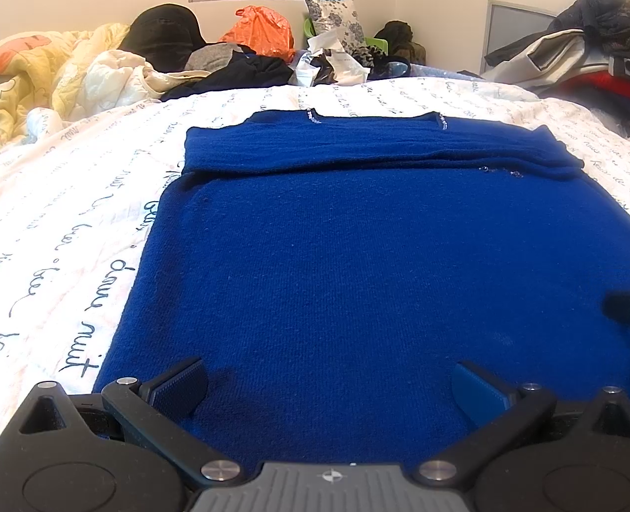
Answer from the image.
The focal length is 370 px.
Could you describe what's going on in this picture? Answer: A dark gripper with two jaws reaches toward a blue knitted garment laid out on a bed, with its far edge folded over. The bed has a white cover printed with handwriting-style words. Behind it are heaps of clothes, bedding and bags against a pale wall.
Need depth of the bed @ 53,221 from the camera. Use m. Number only. Answer: 0.276
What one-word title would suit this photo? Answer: Folding
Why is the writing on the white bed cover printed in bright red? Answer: It isn't red; it's dark blue.
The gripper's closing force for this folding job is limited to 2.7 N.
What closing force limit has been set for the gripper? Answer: The gripper's closing force is limited to 2.7 N.
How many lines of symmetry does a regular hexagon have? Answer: A regular hexagon has six lines of symmetry.
What is the depth value of the spot at pixel 189,23? Use m. Number only. Answer: 0.887
